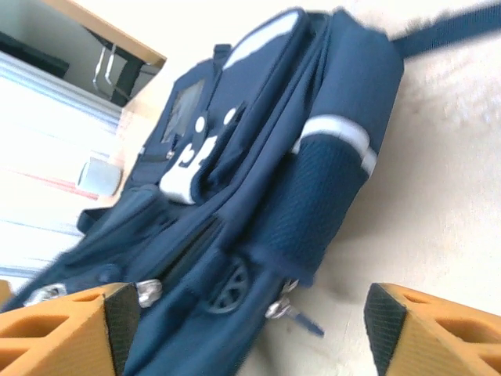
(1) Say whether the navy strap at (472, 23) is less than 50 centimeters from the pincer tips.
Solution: Yep
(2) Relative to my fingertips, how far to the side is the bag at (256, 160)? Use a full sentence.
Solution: The side-to-side move that centers the gripper on the bag is 0.3 centimeters to the right.
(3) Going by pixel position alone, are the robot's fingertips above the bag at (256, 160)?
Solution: Nope.
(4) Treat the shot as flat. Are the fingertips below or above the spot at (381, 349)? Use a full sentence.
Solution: In the shot, the fingertips are above the spot at (381, 349).
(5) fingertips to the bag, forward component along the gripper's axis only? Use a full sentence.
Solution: The forward offset of the bag from the gripper's fingertips along the gripper's axis is 11.1 centimeters.
